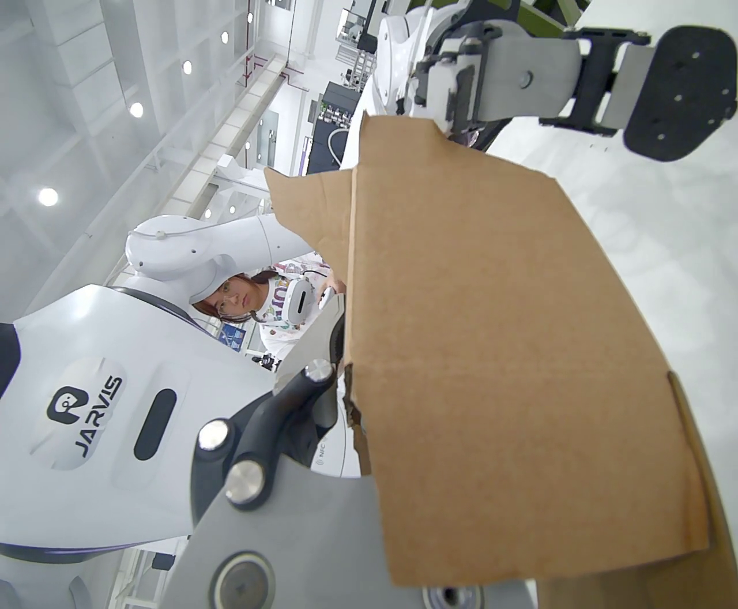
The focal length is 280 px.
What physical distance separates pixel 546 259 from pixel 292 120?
7179mm

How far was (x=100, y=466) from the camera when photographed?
0.745ft

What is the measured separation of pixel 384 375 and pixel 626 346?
2.39 inches

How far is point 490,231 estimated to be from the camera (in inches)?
3.44

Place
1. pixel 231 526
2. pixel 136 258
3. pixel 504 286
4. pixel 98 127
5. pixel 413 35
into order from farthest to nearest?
1. pixel 98 127
2. pixel 136 258
3. pixel 413 35
4. pixel 504 286
5. pixel 231 526

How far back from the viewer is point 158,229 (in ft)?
1.299

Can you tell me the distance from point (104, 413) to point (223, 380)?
121 millimetres

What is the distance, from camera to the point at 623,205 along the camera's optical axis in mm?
245

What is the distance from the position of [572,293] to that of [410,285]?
46 mm

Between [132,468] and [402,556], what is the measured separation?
0.329 m

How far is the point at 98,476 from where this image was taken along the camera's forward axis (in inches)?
8.86

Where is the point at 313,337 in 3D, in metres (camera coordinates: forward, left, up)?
(0.099, 0.016, -0.017)

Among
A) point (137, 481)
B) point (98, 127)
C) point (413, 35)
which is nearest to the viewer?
point (413, 35)

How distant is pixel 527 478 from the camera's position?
0.049 meters

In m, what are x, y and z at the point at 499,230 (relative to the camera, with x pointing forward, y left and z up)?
(0.088, -0.046, 0.019)

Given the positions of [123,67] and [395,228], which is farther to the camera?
[123,67]

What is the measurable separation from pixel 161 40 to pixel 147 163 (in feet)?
6.470

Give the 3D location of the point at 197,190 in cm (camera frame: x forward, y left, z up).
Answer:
(532.0, 318.4, 196.4)

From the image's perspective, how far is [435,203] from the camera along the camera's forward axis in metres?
0.094

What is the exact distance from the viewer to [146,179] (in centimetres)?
466.9

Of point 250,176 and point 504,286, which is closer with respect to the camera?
point 504,286

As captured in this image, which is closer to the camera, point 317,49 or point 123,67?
point 123,67

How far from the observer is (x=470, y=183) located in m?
0.102
